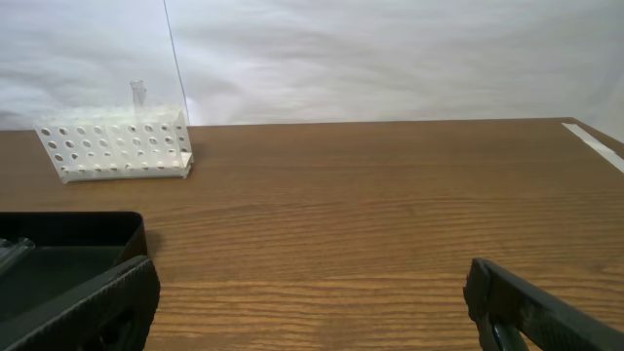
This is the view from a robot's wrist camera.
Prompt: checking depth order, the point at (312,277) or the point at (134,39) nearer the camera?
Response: The point at (312,277).

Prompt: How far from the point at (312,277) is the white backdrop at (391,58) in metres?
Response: 0.430 meters.

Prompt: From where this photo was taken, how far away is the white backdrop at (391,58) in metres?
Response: 0.572 meters.

